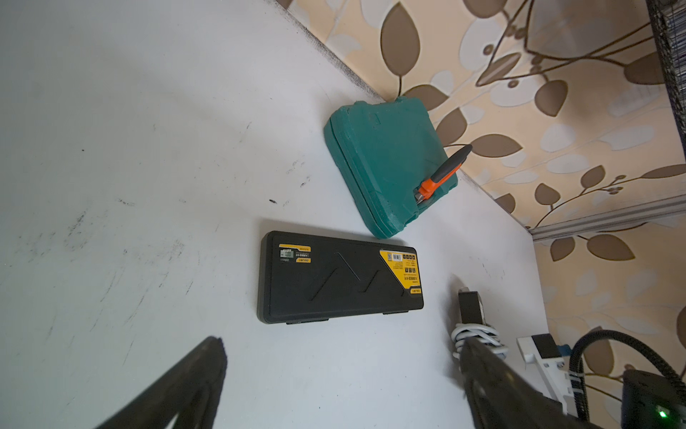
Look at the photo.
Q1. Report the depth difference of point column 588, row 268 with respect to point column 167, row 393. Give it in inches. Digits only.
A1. 25.0

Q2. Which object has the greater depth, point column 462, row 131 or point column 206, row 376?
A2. point column 462, row 131

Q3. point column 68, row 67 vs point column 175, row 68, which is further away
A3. point column 175, row 68

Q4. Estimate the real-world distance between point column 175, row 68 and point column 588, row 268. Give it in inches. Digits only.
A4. 41.5

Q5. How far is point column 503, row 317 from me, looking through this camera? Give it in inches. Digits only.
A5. 21.2

